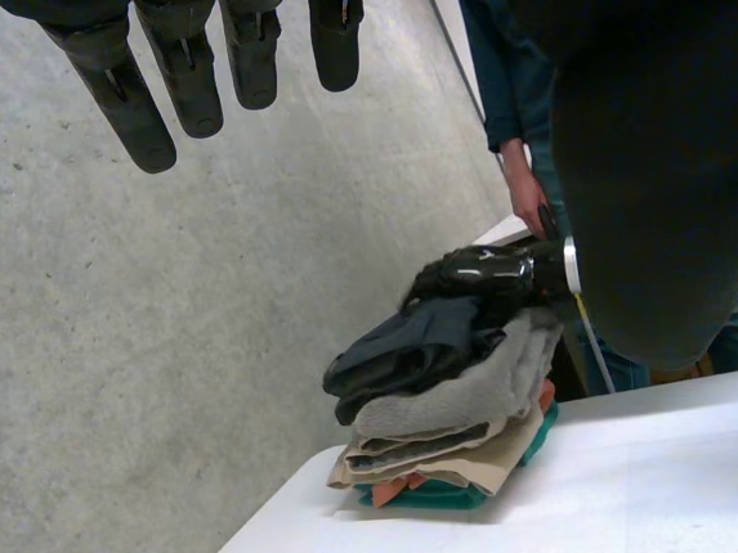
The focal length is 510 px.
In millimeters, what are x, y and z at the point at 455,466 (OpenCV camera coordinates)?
(86, 189, 502)

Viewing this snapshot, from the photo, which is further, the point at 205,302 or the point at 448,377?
the point at 205,302

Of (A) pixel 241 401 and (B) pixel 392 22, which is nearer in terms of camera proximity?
(A) pixel 241 401

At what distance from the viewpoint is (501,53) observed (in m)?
1.11

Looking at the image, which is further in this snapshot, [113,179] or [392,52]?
[392,52]

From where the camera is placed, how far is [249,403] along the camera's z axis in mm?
839

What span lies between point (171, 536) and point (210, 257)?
0.44 m

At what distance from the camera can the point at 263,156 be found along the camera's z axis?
1080 mm

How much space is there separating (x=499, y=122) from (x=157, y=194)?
2.389 feet

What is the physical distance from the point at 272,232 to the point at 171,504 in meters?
0.54

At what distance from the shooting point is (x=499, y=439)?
50.7cm

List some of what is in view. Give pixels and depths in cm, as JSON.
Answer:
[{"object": "grey towel", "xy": [455, 404], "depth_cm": 49.4}, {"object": "dark garment", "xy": [406, 349], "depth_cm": 52.8}]

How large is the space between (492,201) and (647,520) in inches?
80.14

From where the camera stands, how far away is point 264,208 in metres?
1.03

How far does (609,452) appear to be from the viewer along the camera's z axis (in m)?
0.54

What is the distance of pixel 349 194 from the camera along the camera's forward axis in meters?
1.32

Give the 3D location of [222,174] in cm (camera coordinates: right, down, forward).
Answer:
(-28.1, -19.6, 96.3)

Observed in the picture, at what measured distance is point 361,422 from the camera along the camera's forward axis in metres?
0.56
